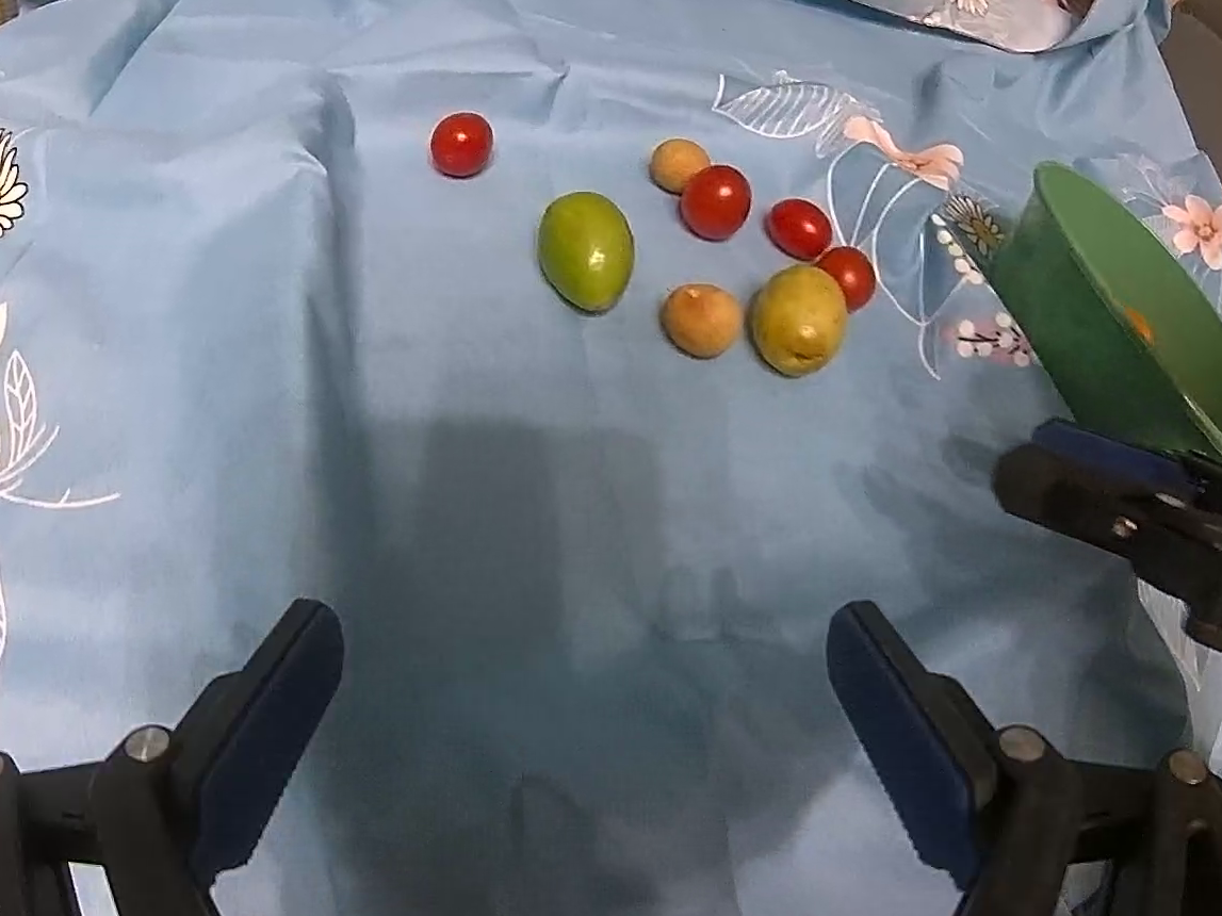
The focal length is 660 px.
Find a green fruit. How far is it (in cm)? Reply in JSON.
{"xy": [587, 250], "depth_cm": 21.5}
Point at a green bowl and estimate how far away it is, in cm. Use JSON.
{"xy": [1131, 342], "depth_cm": 19.0}
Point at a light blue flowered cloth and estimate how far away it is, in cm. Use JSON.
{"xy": [149, 342], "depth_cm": 17.7}
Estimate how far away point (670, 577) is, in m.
0.183
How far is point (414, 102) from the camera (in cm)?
25.3
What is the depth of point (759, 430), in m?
0.221
